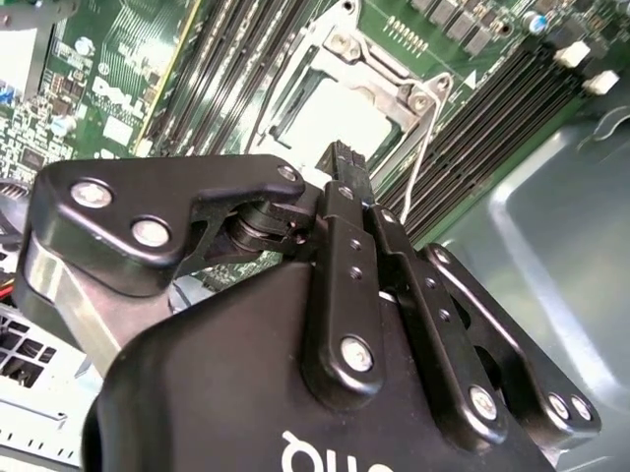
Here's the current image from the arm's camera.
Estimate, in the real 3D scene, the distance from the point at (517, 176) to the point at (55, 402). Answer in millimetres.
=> 297 mm
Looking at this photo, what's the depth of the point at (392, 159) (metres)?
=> 0.209 m
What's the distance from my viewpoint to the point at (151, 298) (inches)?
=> 3.0 in
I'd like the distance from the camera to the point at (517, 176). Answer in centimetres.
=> 21.2 cm
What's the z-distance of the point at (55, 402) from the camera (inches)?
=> 9.1 in
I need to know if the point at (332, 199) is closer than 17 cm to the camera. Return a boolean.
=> true
